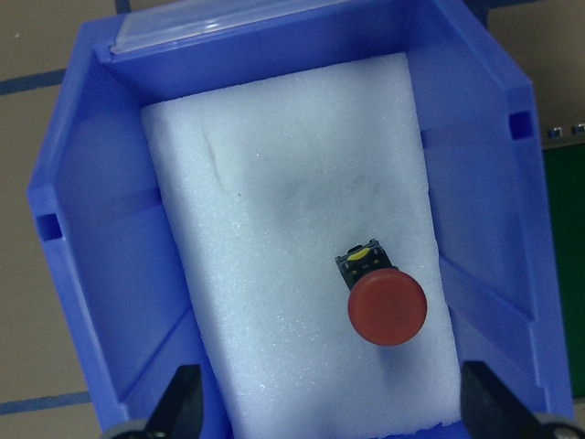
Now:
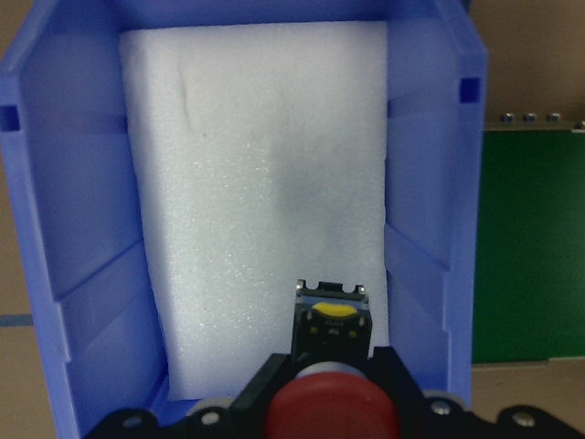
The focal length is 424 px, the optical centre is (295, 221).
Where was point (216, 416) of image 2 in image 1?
on the gripper
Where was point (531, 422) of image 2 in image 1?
on the gripper
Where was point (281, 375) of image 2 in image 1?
on the gripper
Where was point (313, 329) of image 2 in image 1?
moved
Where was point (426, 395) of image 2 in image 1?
on the gripper
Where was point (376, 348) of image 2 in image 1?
on the gripper
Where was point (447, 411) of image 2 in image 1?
on the gripper
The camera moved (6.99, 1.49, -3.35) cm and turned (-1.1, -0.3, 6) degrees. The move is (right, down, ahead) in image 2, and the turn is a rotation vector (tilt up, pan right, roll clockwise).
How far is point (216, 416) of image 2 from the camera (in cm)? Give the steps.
In image 1: it moves with the camera, so can't triangulate
Depth ≈ 11.1 cm
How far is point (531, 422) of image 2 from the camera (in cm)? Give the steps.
In image 1: it moves with the camera, so can't triangulate
Depth ≈ 10.1 cm
